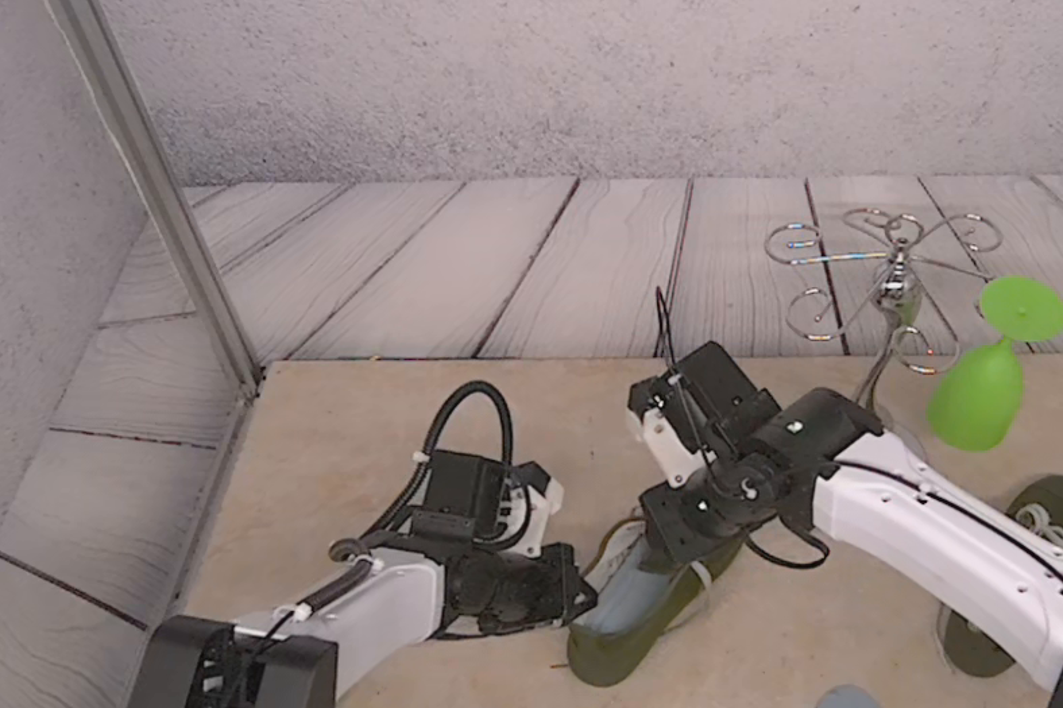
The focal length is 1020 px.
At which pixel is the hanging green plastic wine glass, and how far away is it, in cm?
(975, 395), 96.0 cm
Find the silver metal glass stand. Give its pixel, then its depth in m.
(880, 271), 0.926 m
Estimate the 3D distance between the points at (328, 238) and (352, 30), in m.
0.255
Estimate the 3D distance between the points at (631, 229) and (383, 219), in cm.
27.2
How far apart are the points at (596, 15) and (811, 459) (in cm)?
54.7
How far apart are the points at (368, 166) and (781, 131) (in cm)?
43.1
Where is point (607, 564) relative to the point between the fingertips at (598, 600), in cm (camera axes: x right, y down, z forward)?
0.7, -3.2, 2.0
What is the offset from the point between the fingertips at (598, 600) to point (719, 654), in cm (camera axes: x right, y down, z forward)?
11.5, 5.8, 3.6
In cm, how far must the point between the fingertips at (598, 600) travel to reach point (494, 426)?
19.9
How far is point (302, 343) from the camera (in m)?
1.253
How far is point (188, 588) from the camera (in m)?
1.089
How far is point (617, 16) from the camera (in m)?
0.954
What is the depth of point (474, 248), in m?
1.142
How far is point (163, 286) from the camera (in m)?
1.118
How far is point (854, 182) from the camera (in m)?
1.086
